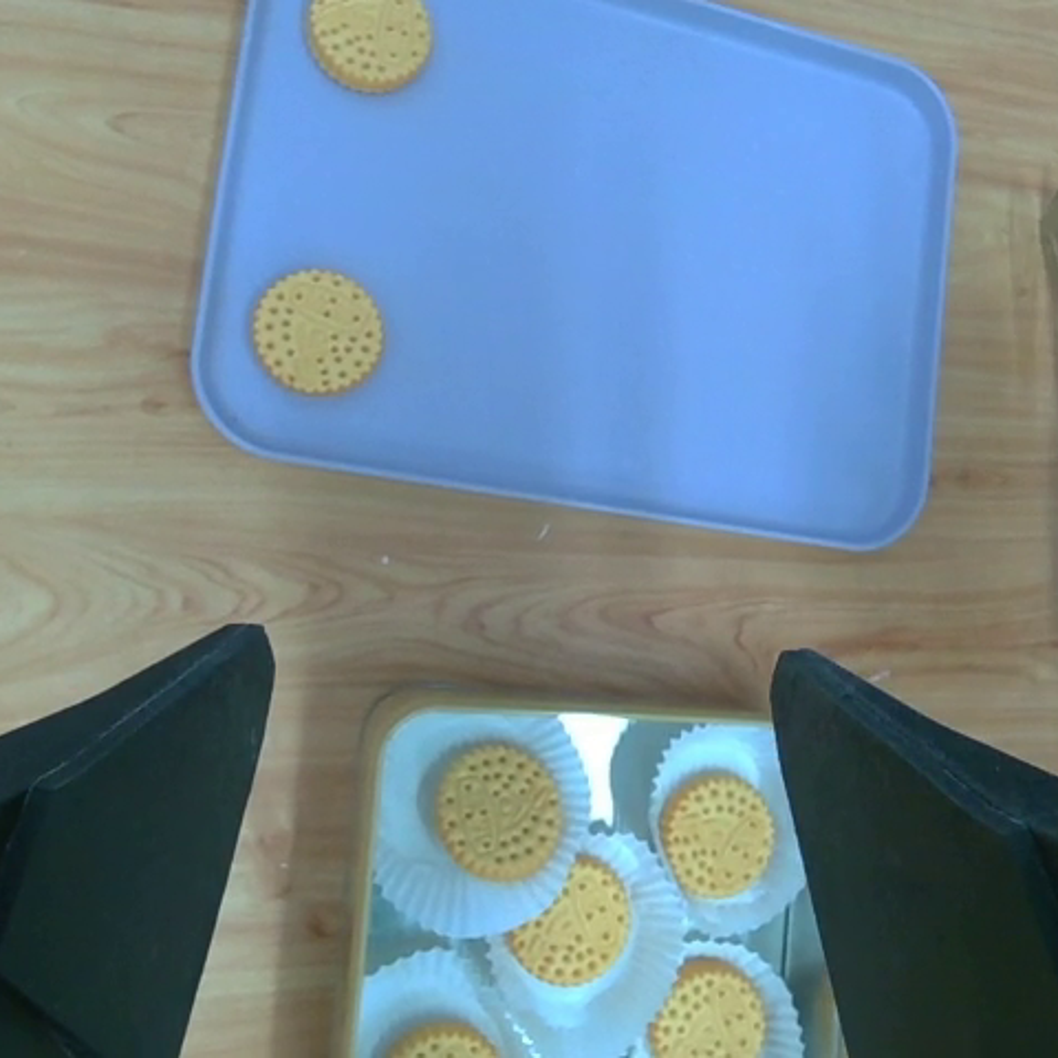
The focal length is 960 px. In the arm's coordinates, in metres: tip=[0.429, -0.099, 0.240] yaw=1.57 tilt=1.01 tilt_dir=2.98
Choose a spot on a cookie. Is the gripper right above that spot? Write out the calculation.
Cookie: pixel (497, 810)
Spot straight below the gripper: (381, 652)
Offset right in the image ≈ 0.042 m
Offset up in the image ≈ -0.057 m
Image right, in the arm's axes = (cos(yaw), sin(yaw)) = (cos(1.57), sin(1.57)) = (0.001, 1.000)
Image up, in the arm's axes = (-sin(yaw), cos(yaw)) = (-1.000, 0.001)
Move = offset right · image right + offset up · image up = 0.042 · (0.001, 1.000) + (-0.057) · (-1.000, 0.001) = (0.057, 0.042) m
New position = tip + move = (0.429, -0.099) + (0.057, 0.042) = (0.486, -0.057) m
Length of the move = √(0.057² + 0.042²) = 0.071 m
Lined up (within 0.02 m)? 0.071 ≥ 0.02, so no
